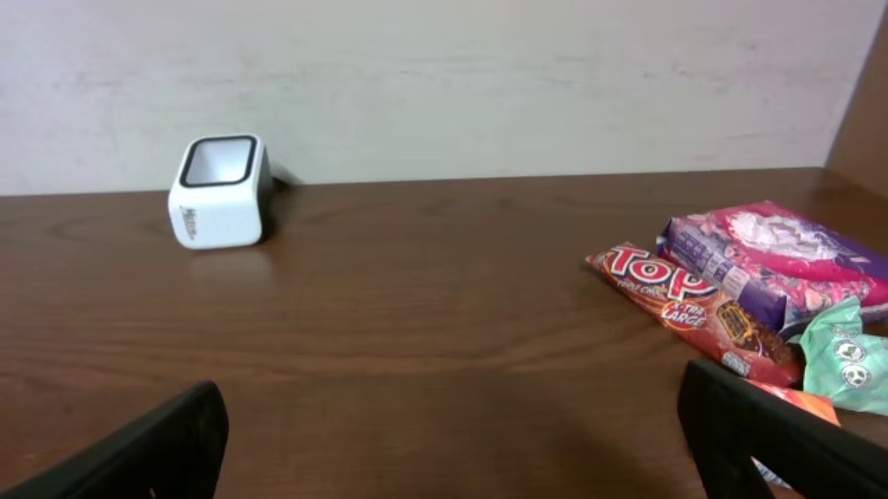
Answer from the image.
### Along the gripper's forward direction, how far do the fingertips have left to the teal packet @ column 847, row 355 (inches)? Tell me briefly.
About 5.8 inches.

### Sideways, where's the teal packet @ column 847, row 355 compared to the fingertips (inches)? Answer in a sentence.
My estimate is 9.6 inches to the right.

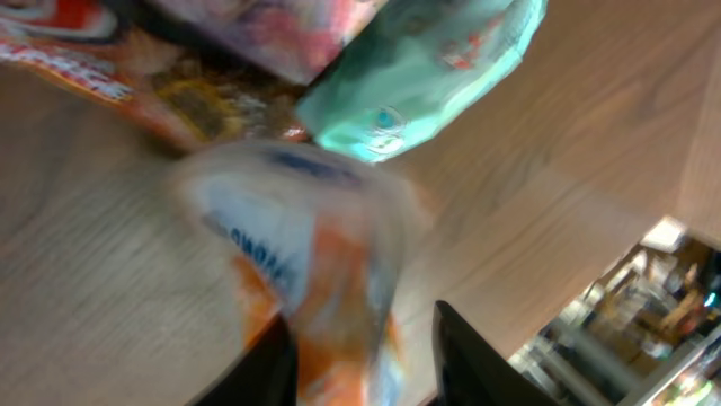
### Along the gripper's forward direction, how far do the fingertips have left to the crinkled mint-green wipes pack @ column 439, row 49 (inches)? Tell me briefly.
About 2.3 inches.

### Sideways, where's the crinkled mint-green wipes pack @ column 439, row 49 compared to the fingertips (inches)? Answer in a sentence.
My estimate is 1.1 inches to the right.

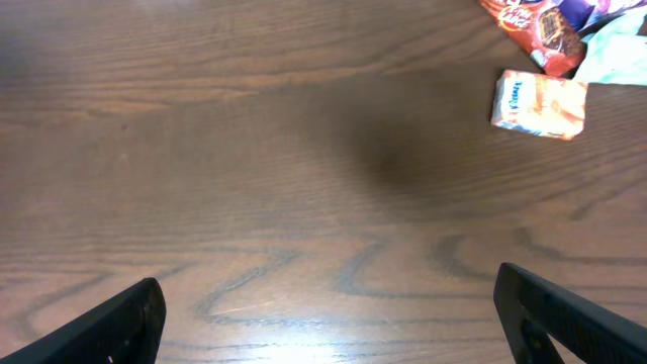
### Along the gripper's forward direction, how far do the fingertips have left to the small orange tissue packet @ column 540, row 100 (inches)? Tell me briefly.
About 9.1 inches.

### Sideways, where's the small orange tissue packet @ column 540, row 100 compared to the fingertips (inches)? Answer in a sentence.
My estimate is 7.9 inches to the right.

